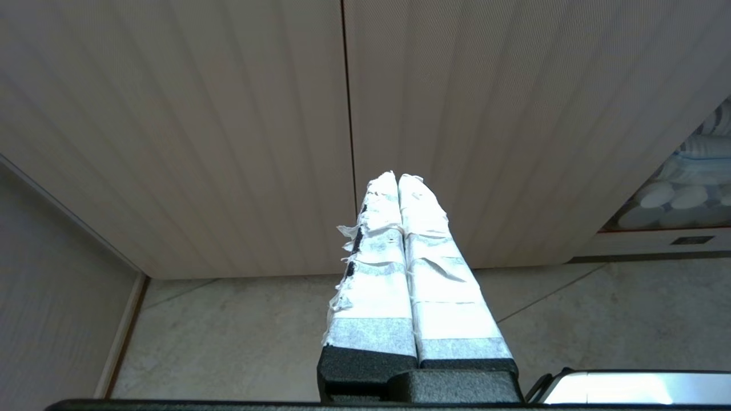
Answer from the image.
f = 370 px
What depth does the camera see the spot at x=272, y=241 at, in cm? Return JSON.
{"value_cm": 63.8}

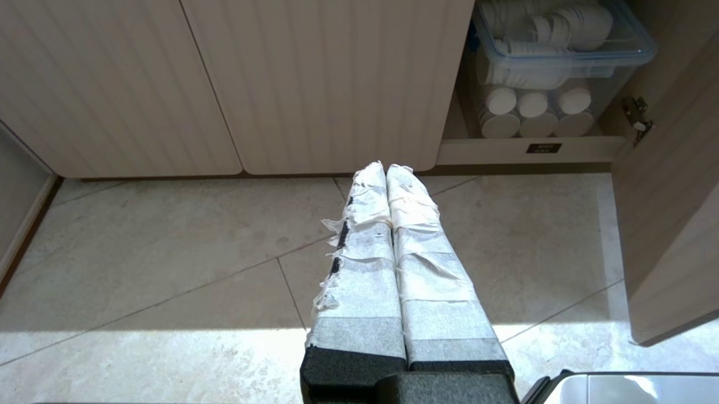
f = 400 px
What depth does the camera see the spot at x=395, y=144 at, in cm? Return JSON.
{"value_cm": 82.4}

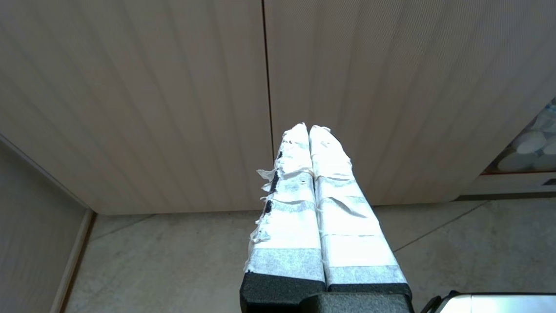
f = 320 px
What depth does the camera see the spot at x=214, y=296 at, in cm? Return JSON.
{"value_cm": 69.6}

